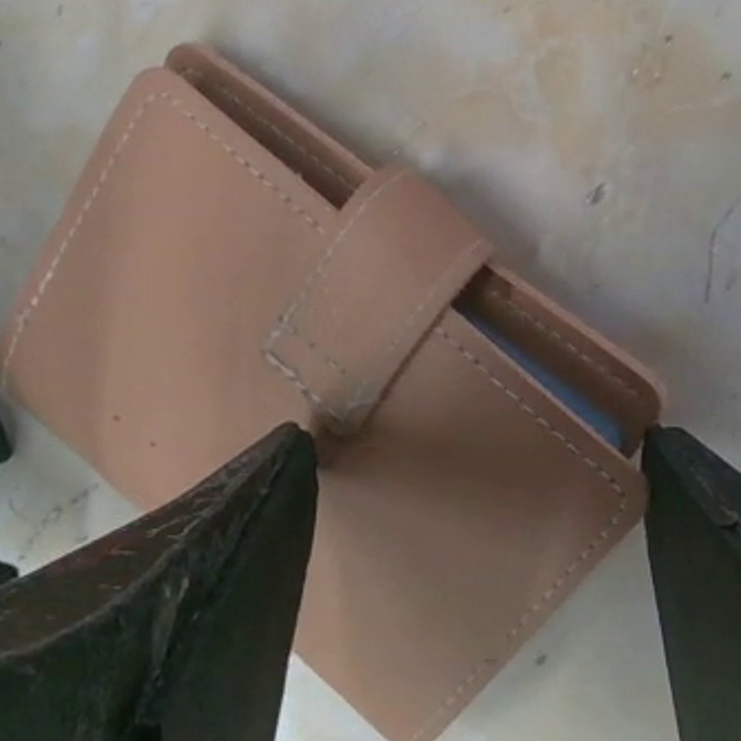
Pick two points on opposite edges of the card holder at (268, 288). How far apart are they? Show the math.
Physical size ≈ 10.5 cm
Edges: (89, 164), (562, 597)
Size in the image = √((562 - 89)² + (597 - 164)²) = 641 px
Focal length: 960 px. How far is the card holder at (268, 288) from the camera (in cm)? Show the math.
Distance from the camera = focal length × physical size / size in the image = 960 × 10.5 / 641 = 15.7 cm
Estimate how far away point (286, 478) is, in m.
0.12
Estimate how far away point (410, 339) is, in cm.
14.2
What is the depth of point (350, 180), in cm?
15.4
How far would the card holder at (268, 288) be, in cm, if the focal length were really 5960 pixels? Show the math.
Distance from the camera = focal length × physical size / size in the image = 5960 × 10.5 / 641 = 97.6 cm
